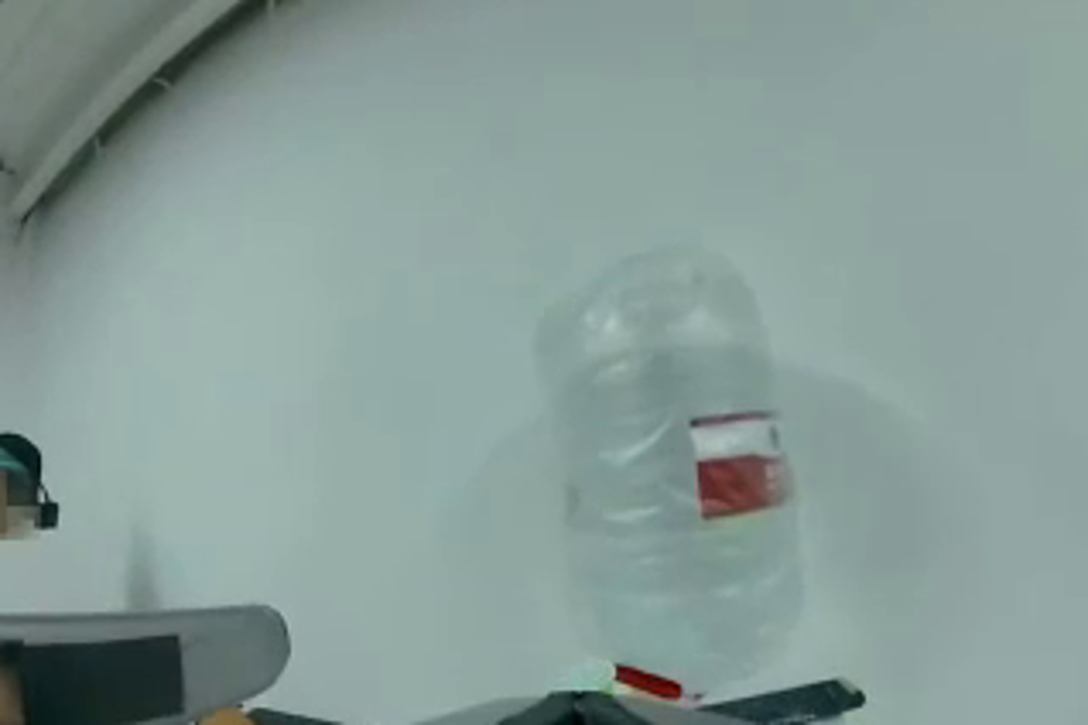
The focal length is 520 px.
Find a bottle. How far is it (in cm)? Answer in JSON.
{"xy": [675, 470], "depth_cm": 49.0}
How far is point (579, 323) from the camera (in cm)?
53.6
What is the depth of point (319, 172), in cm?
105.5
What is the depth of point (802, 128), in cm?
73.6
